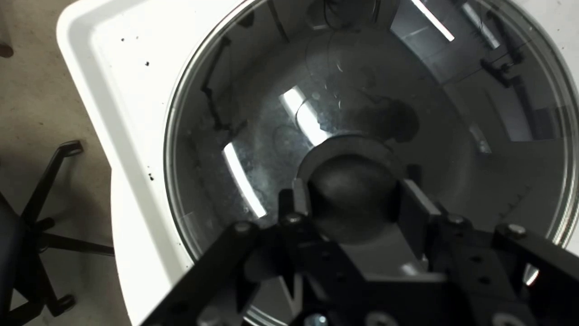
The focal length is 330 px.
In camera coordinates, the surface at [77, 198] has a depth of 48 in.
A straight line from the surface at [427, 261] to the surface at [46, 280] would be 52 in long.
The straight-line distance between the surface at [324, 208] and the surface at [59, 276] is 61 in.
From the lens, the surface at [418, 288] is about 4 in away.
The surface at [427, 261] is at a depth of 5 in.
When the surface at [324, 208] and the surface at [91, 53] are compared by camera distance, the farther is the surface at [91, 53].
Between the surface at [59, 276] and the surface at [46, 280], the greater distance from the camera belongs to the surface at [59, 276].
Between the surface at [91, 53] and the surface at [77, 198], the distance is 43 in.
